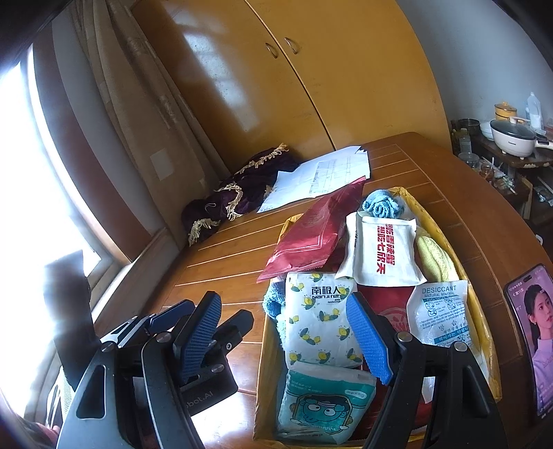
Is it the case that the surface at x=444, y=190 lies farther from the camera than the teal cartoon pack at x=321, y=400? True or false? True
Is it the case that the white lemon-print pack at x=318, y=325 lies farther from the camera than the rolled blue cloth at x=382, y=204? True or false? False
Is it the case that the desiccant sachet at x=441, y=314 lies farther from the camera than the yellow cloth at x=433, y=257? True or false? False
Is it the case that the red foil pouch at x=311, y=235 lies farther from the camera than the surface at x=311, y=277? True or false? True
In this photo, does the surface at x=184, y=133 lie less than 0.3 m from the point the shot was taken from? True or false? False
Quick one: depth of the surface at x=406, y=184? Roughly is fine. Maybe 0.33 m.
